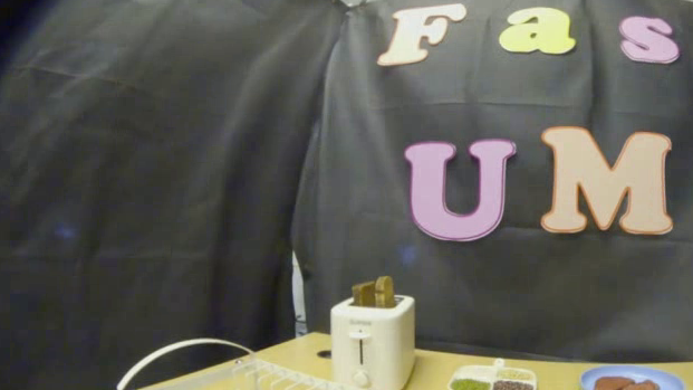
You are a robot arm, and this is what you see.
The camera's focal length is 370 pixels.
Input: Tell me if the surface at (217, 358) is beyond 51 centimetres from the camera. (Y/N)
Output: Y
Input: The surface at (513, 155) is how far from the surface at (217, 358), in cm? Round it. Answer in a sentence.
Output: The vector from the surface at (217, 358) to the surface at (513, 155) has a length of 98 centimetres.
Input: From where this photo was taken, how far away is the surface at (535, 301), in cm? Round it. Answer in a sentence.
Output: In camera coordinates, the surface at (535, 301) has a depth of 82 centimetres.
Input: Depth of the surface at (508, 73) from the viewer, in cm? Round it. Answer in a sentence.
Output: Looking through the camera, the surface at (508, 73) is about 100 centimetres away.
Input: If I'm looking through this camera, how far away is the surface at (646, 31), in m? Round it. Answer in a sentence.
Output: Along the camera's viewing axis, the surface at (646, 31) is 0.85 metres out.
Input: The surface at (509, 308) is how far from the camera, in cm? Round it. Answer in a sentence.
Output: The estimated depth of the surface at (509, 308) from the camera is 85 centimetres.
